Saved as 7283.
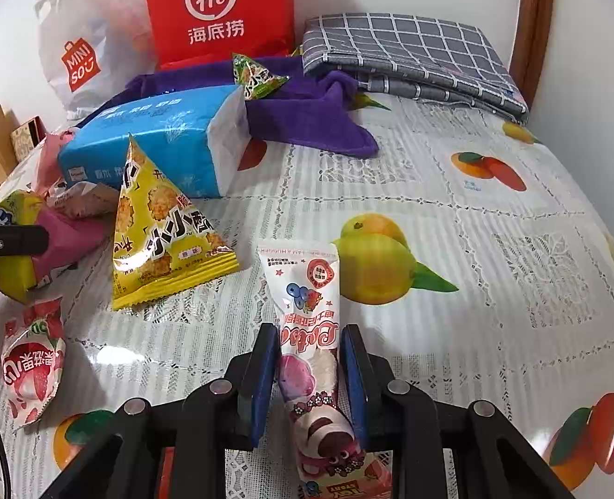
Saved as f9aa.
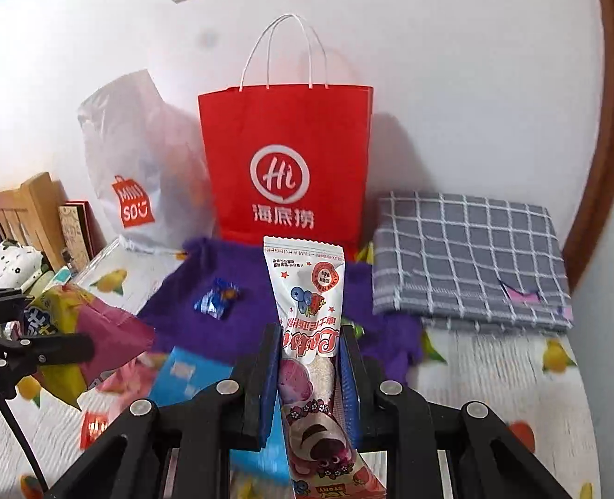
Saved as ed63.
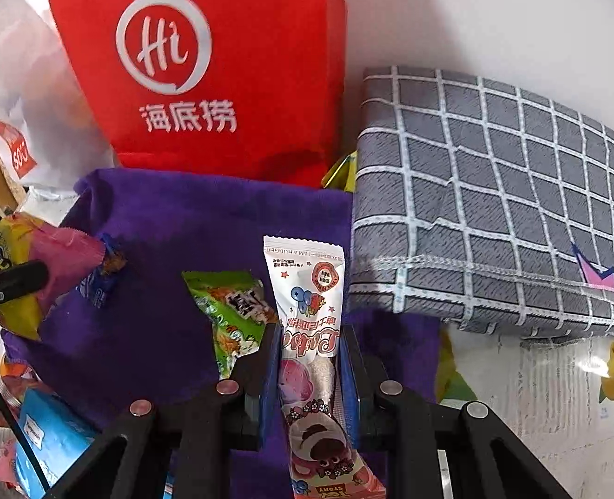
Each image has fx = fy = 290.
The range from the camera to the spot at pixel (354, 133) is 24.3 cm.
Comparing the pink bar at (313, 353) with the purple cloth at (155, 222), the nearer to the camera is the pink bar.
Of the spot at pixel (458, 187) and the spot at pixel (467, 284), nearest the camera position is the spot at pixel (467, 284).
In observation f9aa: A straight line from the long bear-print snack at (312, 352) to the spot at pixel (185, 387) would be 18.9 cm long.
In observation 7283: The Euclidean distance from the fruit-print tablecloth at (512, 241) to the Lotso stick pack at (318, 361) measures 15.9 cm.
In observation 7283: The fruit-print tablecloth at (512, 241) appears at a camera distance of 16.2 cm.
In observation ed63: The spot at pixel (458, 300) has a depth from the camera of 14.4 cm.
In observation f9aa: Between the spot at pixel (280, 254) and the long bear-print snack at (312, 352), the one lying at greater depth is the spot at pixel (280, 254).
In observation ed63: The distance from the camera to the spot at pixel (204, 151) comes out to 22.2 cm.
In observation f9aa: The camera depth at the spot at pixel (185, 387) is 22.5 cm.
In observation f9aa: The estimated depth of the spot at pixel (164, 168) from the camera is 38.8 cm.
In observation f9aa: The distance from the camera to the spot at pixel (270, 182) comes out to 38.7 cm.
